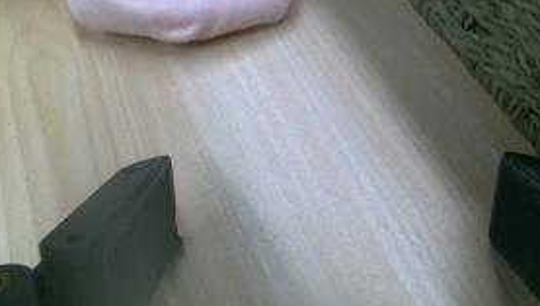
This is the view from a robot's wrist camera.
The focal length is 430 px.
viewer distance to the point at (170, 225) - 9.7 cm
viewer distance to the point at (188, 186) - 11.4 cm
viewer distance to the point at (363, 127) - 11.7 cm
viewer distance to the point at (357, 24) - 13.3 cm
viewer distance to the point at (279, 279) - 10.2 cm
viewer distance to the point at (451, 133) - 11.4 cm
